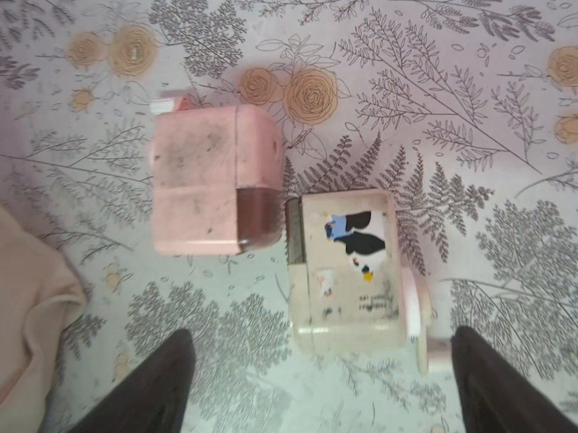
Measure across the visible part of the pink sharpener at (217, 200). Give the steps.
Real size ≈ 7.6 cm
Edge pixels: (216, 107), (219, 254)
Size in pixels = sqrt((219 - 216)^2 + (254 - 107)^2) = 147 px
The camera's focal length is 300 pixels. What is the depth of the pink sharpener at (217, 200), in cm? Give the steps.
Depth = focal length * real size / size in pixels = 300 * 7.6 / 147 = 15.5 cm
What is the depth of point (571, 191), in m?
0.195
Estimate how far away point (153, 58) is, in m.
0.236
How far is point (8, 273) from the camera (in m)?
0.200
